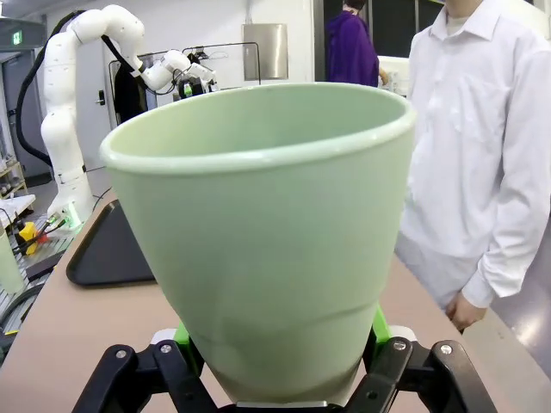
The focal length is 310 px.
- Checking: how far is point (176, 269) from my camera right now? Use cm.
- Approximately 6.3 cm.
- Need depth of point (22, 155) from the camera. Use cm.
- Looks like 358.5 cm.
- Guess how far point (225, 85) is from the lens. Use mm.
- The depth is 3859 mm.
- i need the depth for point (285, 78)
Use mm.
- About 4041 mm.
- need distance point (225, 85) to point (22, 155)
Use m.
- approx 3.342 m
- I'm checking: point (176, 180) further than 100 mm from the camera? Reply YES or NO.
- NO
